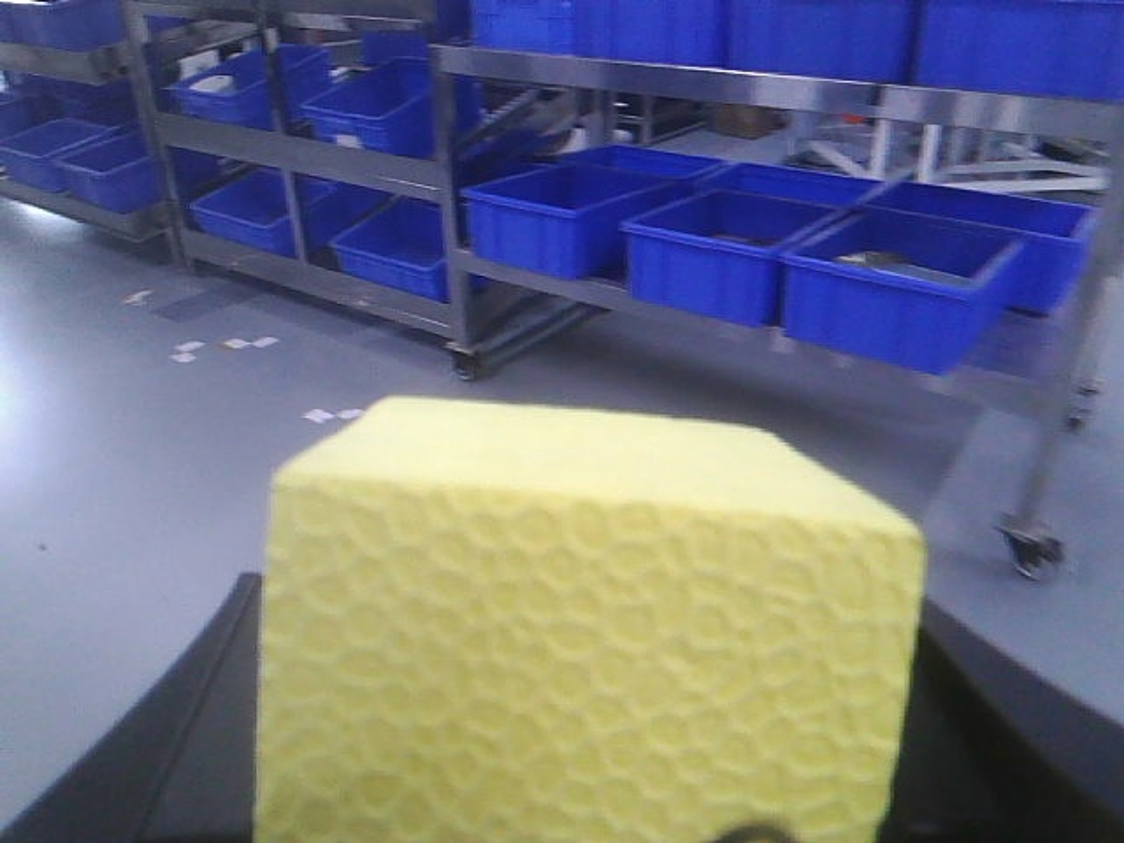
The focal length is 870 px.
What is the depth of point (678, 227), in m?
1.986
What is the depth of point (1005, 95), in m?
1.411
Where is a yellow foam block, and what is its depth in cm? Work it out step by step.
Pixel: (555, 624)
Edge pixels: (264, 617), (911, 646)
Apparent span = √((911 − 264)² + (646 − 617)²) = 648 px
Physical span ≈ 6.0 cm
Distance from the camera = focal length × physical span ÷ apparent span = 870 × 6.0 ÷ 648 = 8.1 cm
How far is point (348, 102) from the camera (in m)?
2.440
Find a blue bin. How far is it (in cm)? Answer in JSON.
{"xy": [868, 311], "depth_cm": 157.8}
